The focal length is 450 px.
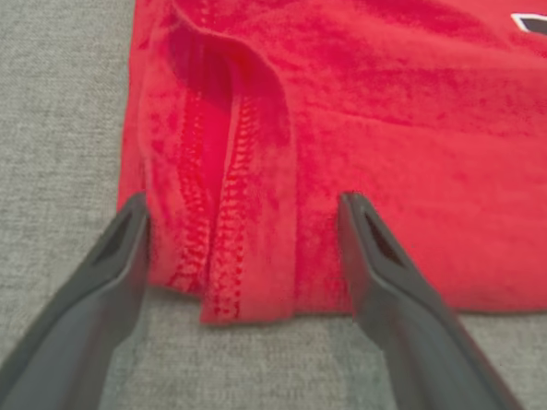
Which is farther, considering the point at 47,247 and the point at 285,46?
the point at 285,46

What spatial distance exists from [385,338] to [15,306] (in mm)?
79

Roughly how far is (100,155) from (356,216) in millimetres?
72

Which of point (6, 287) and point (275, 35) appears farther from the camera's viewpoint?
point (275, 35)

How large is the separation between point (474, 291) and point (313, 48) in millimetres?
81

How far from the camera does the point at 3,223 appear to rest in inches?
4.19

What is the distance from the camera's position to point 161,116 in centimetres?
11.3

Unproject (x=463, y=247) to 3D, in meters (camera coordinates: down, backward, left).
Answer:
(0.010, -0.114, -0.046)

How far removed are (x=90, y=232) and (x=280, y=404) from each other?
60mm

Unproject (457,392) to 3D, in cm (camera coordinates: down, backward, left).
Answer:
(2.6, -6.6, -2.5)

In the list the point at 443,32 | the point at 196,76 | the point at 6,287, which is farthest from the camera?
the point at 443,32

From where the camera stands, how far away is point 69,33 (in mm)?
147

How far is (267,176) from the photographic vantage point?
0.356ft

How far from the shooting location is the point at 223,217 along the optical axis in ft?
0.339

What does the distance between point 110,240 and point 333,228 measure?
5.3cm

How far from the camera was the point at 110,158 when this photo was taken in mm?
121

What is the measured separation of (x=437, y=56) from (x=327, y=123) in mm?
43

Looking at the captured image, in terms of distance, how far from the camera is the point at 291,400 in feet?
0.314

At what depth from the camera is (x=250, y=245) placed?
10.2 centimetres

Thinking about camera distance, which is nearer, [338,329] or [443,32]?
[338,329]

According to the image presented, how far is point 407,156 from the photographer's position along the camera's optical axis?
0.127 meters

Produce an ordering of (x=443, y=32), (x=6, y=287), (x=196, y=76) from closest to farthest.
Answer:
(x=6, y=287), (x=196, y=76), (x=443, y=32)

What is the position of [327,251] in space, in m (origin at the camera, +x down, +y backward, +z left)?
(0.011, -0.108, -0.013)
